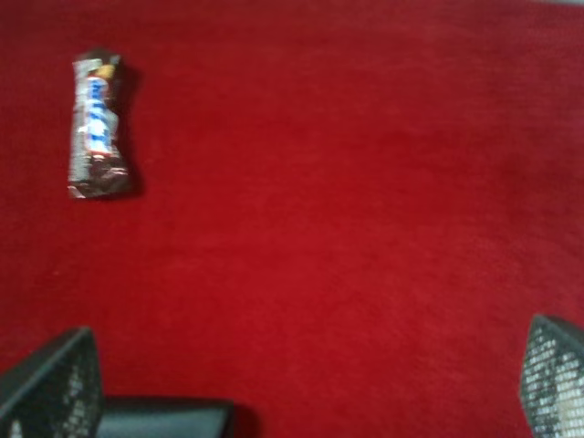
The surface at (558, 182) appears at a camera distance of 0.449 metres.
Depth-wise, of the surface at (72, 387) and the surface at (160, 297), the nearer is the surface at (72, 387).
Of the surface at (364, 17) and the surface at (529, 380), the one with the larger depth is the surface at (364, 17).
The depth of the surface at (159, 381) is 0.369 metres.
